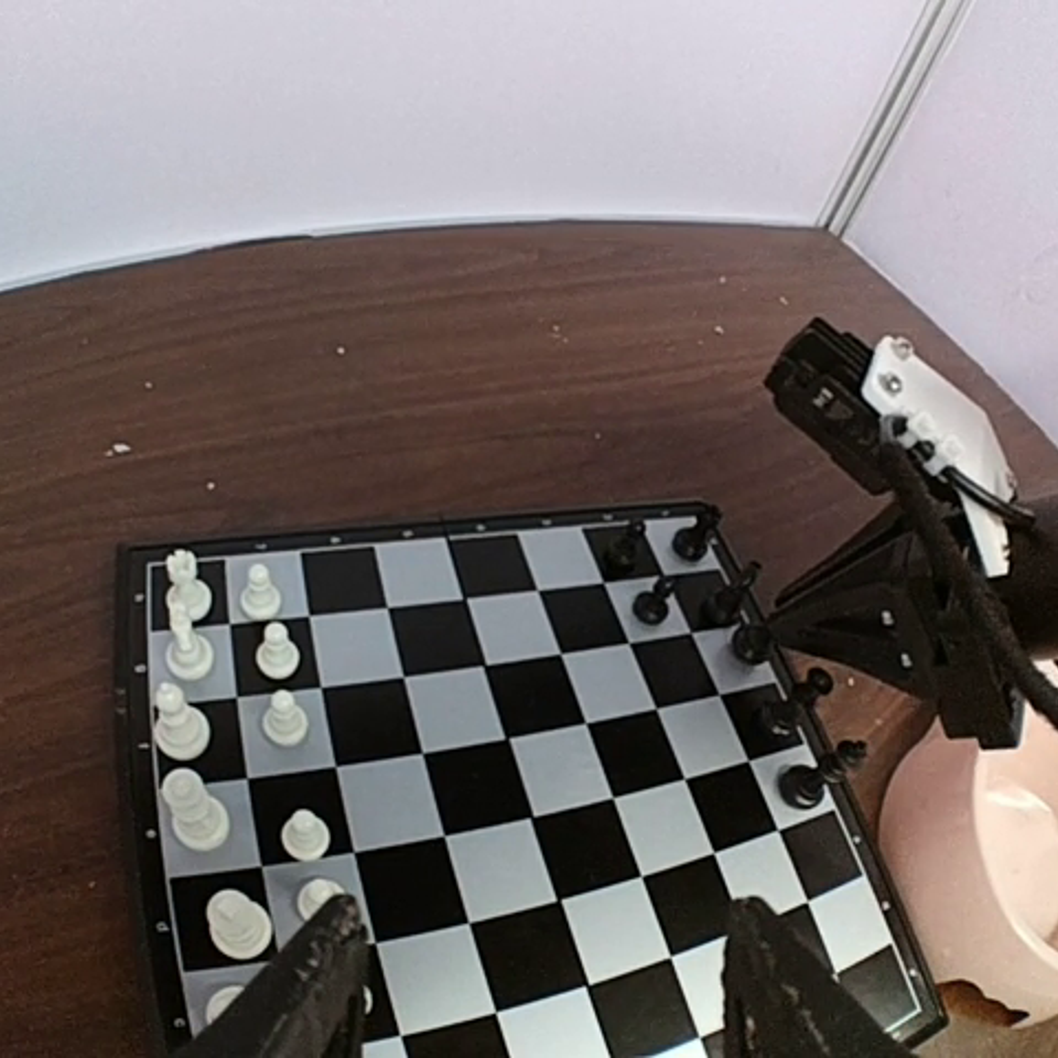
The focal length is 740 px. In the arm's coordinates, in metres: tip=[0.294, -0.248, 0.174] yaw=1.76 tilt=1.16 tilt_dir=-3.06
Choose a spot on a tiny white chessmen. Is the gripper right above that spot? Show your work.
Tiny white chessmen: at (239, 924)
Spot straight below the gripper: (432, 1015)
Gap right in the image ≈ -0.063 m
Gap up in the image ≈ 0.018 m
Image right, in the arm's axes = (cos(yaw), sin(yaw)) = (cos(1.76), sin(1.76)) = (-0.188, 0.982)
Image up, in the arm's axes = (-sin(yaw), cos(yaw)) = (-0.982, -0.188)
Move = gap right × image right + gap up × image up = -0.063 × (-0.188, 0.982) + 0.018 × (-0.982, -0.188) = (-0.006, -0.065) m
Target = tip + move = (0.294, -0.248) + (-0.006, -0.065) = (0.288, -0.313) m
Length of the move = √((-0.006)² + (-0.065)²) = 0.065 m
Lined up (within 0.02 m)? 0.065 ≥ 0.02, so no
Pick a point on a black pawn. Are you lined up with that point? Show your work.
Black pawn: at (649, 607)
Spot straight below the gripper: (432, 1015)
Gap right in the image ≈ 0.078 m
Gap up in the image ≈ 0.169 m
Image right, in the arm's axes = (cos(yaw), sin(yaw)) = (cos(1.76), sin(1.76)) = (-0.188, 0.982)
Image up, in the arm's axes = (-sin(yaw), cos(yaw)) = (-0.982, -0.188)
Move = gap right × image right + gap up × image up = 0.078 × (-0.188, 0.982) + 0.169 × (-0.982, -0.188) = (-0.181, 0.045) m
Target = tip + move = (0.294, -0.248) + (-0.181, 0.045) = (0.113, -0.203) m
Length of the move = √((-0.181)² + 0.045²) = 0.187 m
Lined up (within 0.02 m)? 0.187 ≥ 0.02, so no
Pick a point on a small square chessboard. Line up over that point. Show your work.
Small square chessboard: at (536, 770)
Spot straight below the gripper: (432, 1015)
Gap right in the image ≈ 0.032 m
Gap up in the image ≈ 0.091 m
Image right, in the arm's axes = (cos(yaw), sin(yaw)) = (cos(1.76), sin(1.76)) = (-0.188, 0.982)
Image up, in the arm's axes = (-sin(yaw), cos(yaw)) = (-0.982, -0.188)
Move = gap right × image right + gap up × image up = 0.032 × (-0.188, 0.982) + 0.091 × (-0.982, -0.188) = (-0.095, 0.014) m
Target = tip + move = (0.294, -0.248) + (-0.095, 0.014) = (0.199, -0.234) m
Length of the move = √((-0.095)² + 0.014²) = 0.096 m
Lined up before moving (within 0.02 m)? 0.096 ≥ 0.02, so no
